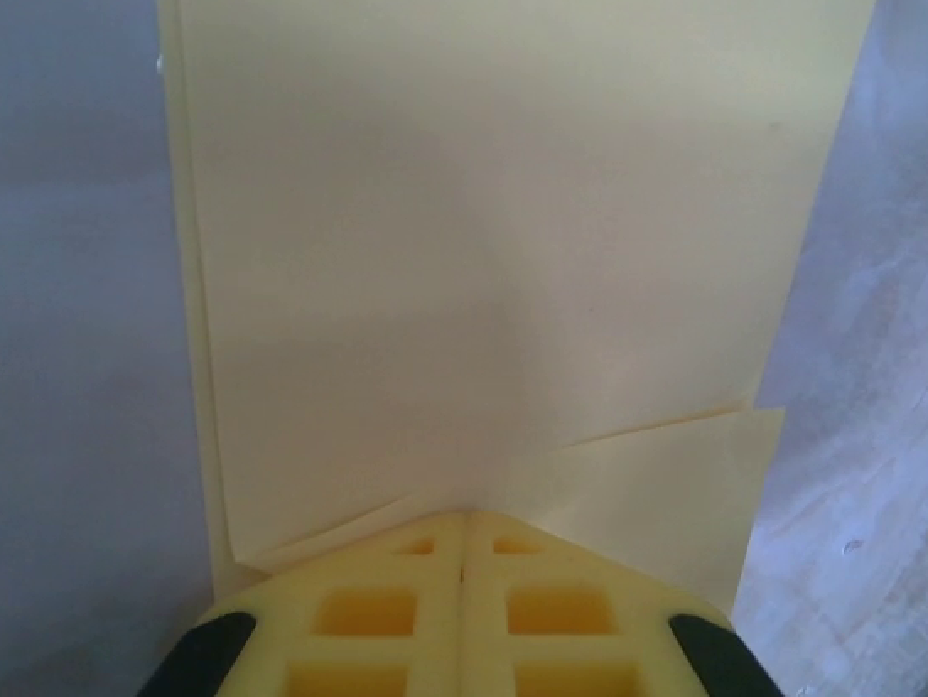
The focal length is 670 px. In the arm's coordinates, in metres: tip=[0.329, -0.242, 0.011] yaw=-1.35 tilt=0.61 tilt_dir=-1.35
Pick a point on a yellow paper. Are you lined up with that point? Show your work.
Yellow paper: at (501, 145)
Going straight down, the gripper lands at: (461, 542)
Error right in the image ~ 0.004 m
Error up in the image ~ 0.055 m
Image right, in the arm's axes = (cos(yaw), sin(yaw)) = (cos(-1.35), sin(-1.35)) = (0.219, -0.976)
Image up, in the arm's axes = (-sin(yaw), cos(yaw)) = (0.976, 0.219)
Move = error right * image right + error up * image up = 0.004 * (0.219, -0.976) + 0.055 * (0.976, 0.219) = (0.055, 0.008) m
Goal = tip + move = (0.329, -0.242) + (0.055, 0.008) = (0.384, -0.234) m
Distance to move = sqrt(0.055**2 + 0.008**2) = 0.056 m
Lined up (within 0.02 m)? 0.056 >= 0.02, so no
